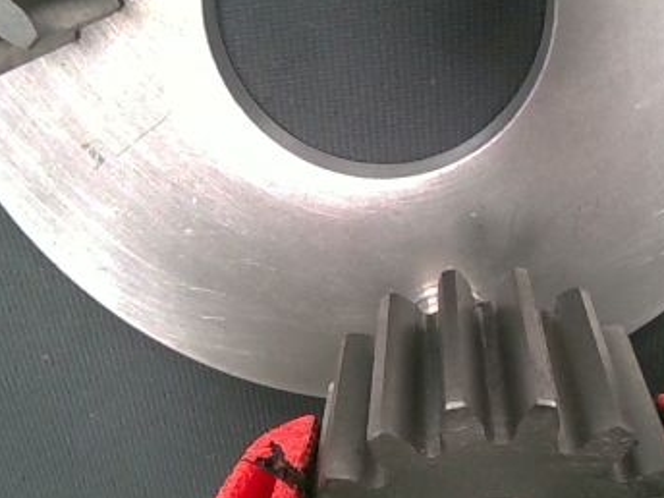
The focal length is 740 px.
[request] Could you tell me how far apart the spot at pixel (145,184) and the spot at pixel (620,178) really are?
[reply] 7.5 centimetres
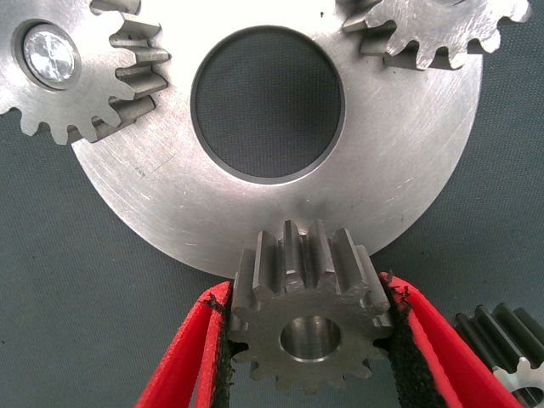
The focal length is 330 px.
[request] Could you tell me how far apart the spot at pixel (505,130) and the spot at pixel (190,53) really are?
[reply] 11.3 centimetres
